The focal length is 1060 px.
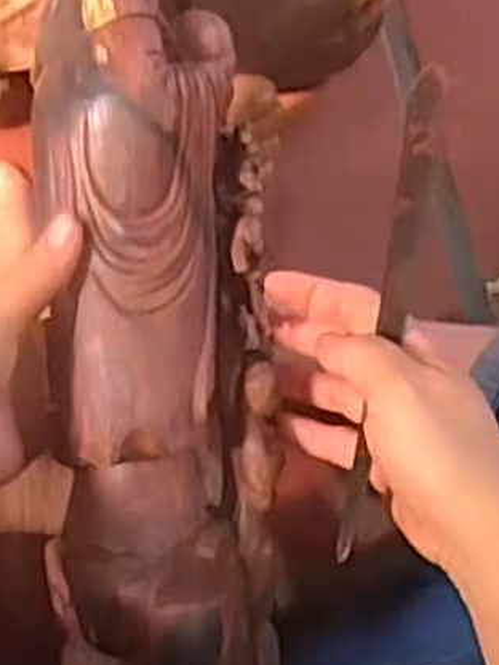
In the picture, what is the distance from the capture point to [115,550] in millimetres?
445

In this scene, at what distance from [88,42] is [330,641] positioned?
12.19 inches

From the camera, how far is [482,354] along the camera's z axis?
0.507 metres

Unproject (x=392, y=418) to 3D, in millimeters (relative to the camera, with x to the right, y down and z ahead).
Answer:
(52, 32, 396)

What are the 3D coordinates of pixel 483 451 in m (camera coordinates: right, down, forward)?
(0.083, 0.043, 0.386)

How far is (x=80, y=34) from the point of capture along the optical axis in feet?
1.462

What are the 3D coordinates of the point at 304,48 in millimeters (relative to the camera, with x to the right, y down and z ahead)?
(27, -144, 574)

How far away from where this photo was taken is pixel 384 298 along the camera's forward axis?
17.34 inches

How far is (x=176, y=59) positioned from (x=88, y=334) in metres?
0.120

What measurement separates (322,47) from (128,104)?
0.173 m

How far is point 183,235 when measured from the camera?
1.482ft

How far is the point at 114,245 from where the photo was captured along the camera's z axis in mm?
446

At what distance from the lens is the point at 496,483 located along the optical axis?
382 millimetres

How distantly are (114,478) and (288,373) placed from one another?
0.303 ft

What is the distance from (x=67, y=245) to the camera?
1.436ft

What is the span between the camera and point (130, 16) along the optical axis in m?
0.442
